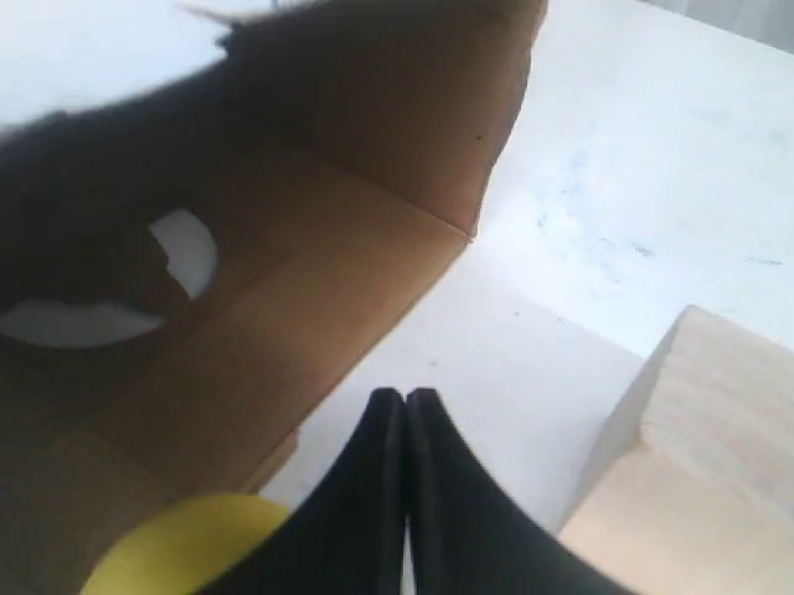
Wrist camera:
end effector move to the cube at (695,459) (L/R, U/D, F/B) - 69 mm to the right, 21 mm down, 20 mm forward
